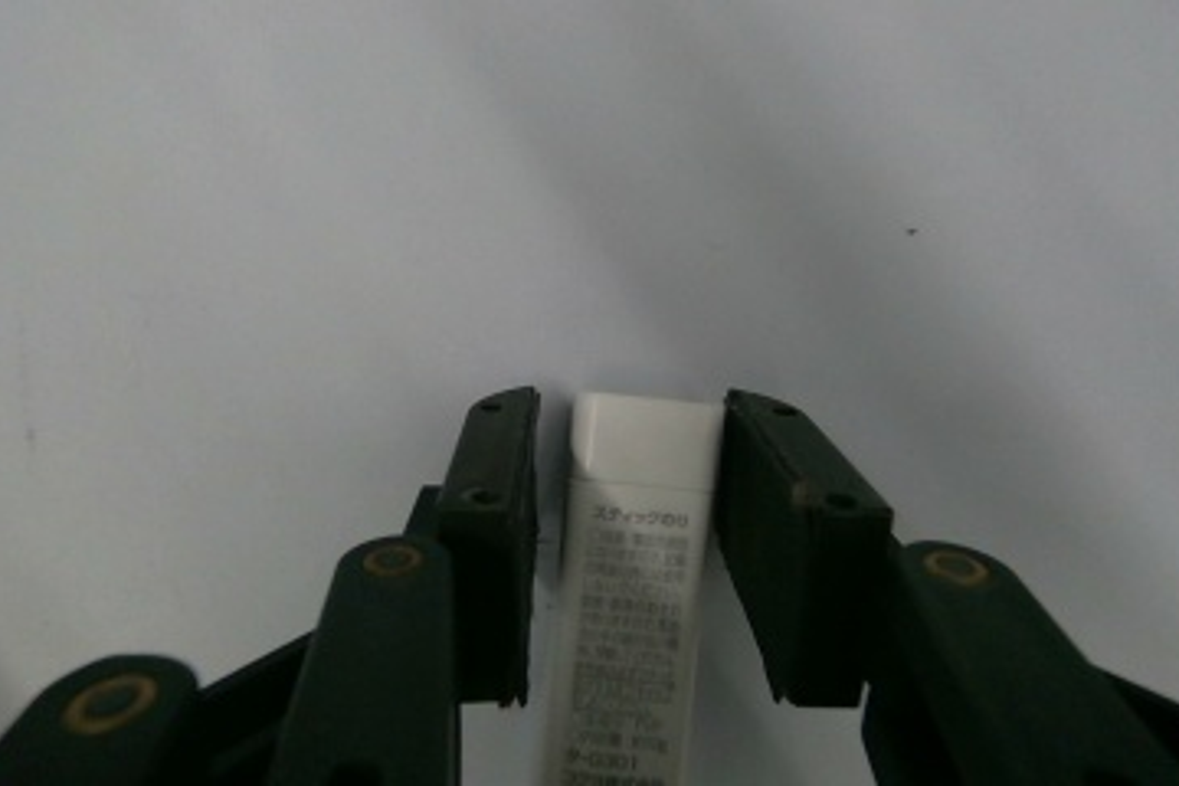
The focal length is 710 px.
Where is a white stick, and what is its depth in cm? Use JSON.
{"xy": [633, 555], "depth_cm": 9.4}
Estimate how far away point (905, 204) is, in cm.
11.7
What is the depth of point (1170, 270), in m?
0.117
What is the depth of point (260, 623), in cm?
11.4
